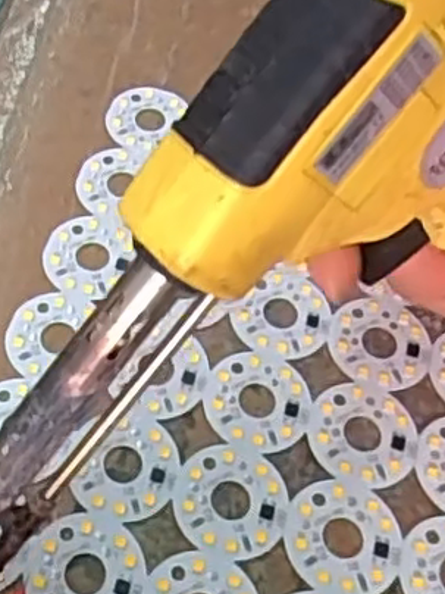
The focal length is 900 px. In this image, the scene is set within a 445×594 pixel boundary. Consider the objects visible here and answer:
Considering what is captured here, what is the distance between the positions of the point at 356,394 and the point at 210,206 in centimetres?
11.6

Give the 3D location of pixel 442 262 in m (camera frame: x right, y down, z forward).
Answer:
(0.056, -0.009, 0.236)

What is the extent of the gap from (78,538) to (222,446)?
0.154ft

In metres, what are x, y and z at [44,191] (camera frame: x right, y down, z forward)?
(-0.060, -0.035, 0.294)

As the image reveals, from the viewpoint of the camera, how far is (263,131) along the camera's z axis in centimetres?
16.9

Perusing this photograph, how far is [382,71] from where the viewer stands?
17.1 cm

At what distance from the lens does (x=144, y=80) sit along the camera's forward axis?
12.94 inches

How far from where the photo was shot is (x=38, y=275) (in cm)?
27.9

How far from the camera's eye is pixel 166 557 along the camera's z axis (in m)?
0.24

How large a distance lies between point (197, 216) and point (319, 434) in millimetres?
110

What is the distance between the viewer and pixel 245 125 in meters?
0.17

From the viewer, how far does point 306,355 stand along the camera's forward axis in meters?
0.28

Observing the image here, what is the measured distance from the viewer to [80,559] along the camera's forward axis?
0.775 ft

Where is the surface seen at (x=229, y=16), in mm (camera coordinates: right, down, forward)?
(3, -110, 347)

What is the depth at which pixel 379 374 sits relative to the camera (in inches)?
10.83

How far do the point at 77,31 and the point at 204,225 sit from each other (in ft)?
0.62
